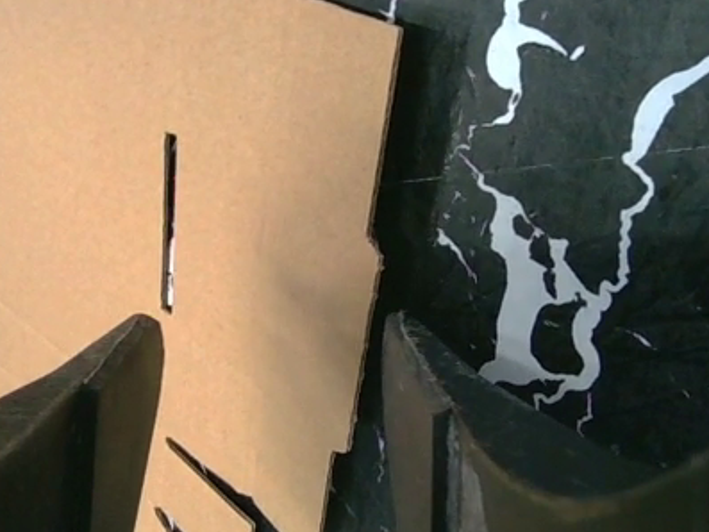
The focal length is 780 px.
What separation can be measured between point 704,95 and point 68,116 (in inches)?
6.41

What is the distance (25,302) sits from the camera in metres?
0.255

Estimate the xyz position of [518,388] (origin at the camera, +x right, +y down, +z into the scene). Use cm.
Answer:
(2.9, 2.2, 14.3)

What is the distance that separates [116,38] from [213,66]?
36 mm

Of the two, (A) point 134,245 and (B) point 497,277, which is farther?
(A) point 134,245

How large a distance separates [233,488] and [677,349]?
12.8cm

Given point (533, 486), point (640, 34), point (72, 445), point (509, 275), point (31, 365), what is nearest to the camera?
point (533, 486)

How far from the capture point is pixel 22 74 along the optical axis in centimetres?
21.9

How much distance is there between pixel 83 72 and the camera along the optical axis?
0.198m

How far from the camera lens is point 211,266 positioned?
0.185m

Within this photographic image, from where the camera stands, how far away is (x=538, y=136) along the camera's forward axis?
127 millimetres

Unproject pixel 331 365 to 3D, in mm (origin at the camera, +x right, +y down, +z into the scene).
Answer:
(-5, 21, 164)

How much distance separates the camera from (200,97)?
6.75 inches

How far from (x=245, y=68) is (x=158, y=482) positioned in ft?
0.434

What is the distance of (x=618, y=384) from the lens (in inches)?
5.13

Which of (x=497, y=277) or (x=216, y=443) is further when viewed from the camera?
(x=216, y=443)

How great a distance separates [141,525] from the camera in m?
0.245

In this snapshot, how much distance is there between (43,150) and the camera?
0.729 feet

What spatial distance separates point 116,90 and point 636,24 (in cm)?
12.8

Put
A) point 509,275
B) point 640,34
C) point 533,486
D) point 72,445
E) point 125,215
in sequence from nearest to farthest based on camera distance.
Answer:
point 533,486 → point 72,445 → point 640,34 → point 509,275 → point 125,215

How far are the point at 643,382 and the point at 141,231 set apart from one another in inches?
5.07

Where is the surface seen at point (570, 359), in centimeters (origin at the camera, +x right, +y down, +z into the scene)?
(3.6, 1.6, 13.5)

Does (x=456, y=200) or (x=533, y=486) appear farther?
(x=456, y=200)
